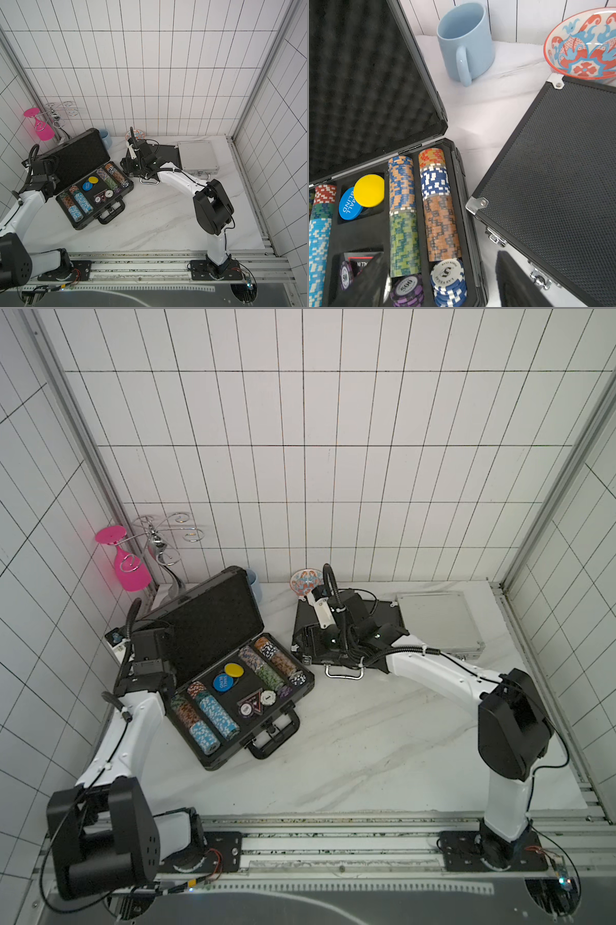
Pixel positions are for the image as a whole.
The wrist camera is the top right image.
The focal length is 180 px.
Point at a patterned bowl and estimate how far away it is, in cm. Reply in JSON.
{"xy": [601, 41], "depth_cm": 26.8}
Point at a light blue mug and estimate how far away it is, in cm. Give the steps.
Position in the image: (464, 41)
Endpoints: (441, 51), (491, 38)
Span in the image = √((491 - 441)² + (51 - 38)²) = 52 px
True span ≈ 9.5 cm
Distance = focal length · true span / span in the image = 180 · 9.5 / 52 = 32.9 cm
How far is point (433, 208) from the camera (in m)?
0.22
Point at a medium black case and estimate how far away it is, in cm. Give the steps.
Position in the image: (593, 180)
Endpoints: (588, 81), (588, 306)
Span in the image = 306 - 81 = 225 px
True span ≈ 21.9 cm
Distance = focal length · true span / span in the image = 180 · 21.9 / 225 = 17.5 cm
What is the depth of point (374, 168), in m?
0.30
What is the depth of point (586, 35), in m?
0.27
